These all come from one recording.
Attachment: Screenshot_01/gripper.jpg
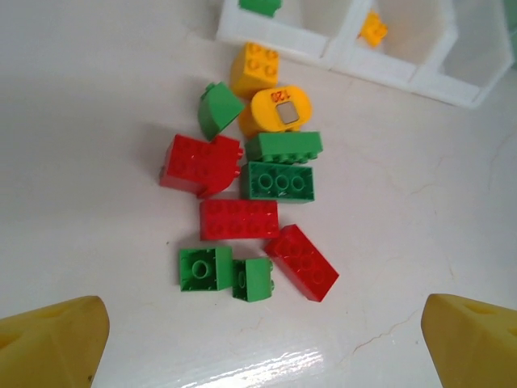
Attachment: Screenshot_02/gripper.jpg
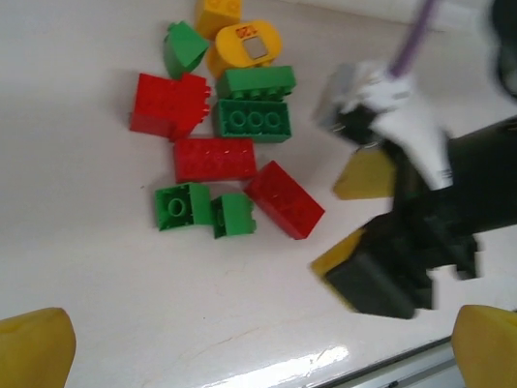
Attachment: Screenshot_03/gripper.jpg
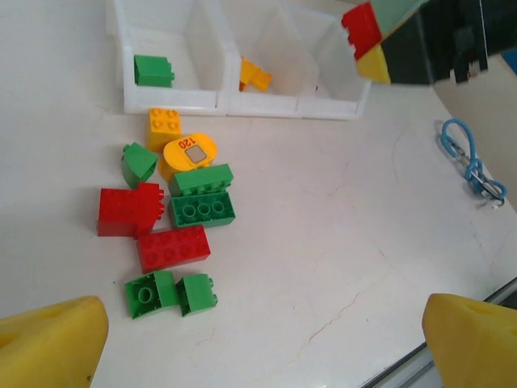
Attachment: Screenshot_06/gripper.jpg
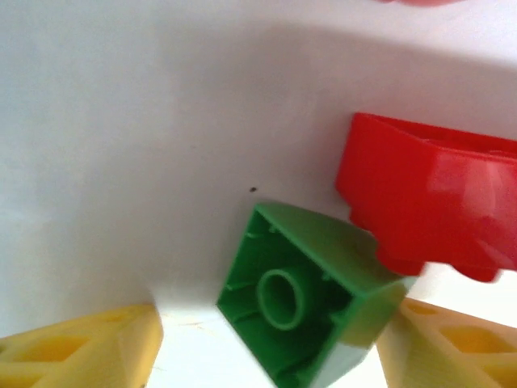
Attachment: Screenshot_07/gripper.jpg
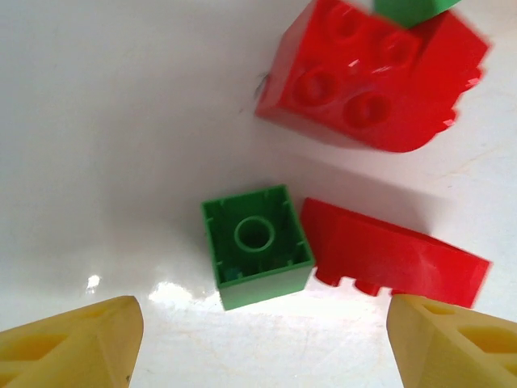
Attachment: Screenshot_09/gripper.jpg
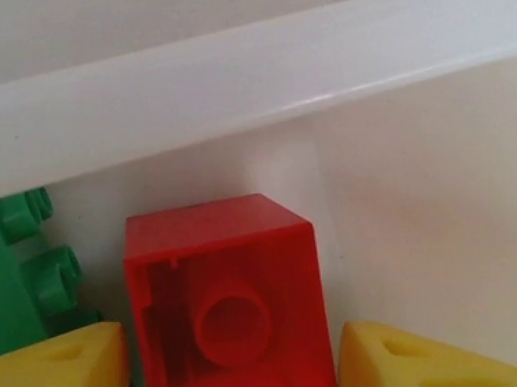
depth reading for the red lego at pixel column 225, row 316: 9cm
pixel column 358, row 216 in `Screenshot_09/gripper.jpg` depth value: 14cm
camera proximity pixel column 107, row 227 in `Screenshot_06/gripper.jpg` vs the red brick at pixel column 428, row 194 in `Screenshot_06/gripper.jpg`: the red brick at pixel column 428, row 194 in `Screenshot_06/gripper.jpg`
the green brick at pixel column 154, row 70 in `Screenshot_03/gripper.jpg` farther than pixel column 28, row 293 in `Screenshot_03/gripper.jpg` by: 12cm
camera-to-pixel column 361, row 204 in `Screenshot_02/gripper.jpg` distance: 37cm
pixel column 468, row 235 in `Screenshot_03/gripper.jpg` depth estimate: 55cm
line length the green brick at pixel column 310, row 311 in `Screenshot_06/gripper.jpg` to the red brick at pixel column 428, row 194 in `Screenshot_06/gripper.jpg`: 3cm
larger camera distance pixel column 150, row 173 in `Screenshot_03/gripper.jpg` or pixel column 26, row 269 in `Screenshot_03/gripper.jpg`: pixel column 150, row 173 in `Screenshot_03/gripper.jpg`
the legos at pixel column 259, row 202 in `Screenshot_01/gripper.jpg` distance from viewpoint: 27cm
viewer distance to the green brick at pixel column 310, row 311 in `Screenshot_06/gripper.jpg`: 6cm
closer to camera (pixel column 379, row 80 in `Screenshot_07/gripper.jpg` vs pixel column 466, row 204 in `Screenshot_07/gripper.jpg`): pixel column 379, row 80 in `Screenshot_07/gripper.jpg`
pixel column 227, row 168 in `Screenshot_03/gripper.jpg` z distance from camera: 35cm
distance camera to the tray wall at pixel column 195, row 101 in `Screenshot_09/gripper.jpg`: 12cm
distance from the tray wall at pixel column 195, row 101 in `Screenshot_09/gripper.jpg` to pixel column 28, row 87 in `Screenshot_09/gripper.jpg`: 4cm
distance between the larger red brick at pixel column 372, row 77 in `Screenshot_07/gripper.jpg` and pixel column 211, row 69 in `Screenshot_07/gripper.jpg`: 6cm
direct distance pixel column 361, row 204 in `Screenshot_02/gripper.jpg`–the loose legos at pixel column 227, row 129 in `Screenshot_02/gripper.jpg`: 15cm
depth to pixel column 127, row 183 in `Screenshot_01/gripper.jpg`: 24cm
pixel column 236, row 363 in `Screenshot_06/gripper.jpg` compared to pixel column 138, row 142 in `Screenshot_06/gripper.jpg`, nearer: pixel column 138, row 142 in `Screenshot_06/gripper.jpg`
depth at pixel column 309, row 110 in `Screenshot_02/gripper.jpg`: 37cm
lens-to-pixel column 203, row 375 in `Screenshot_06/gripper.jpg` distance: 10cm
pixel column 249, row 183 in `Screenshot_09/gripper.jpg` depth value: 13cm
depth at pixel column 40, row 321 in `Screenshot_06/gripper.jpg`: 9cm
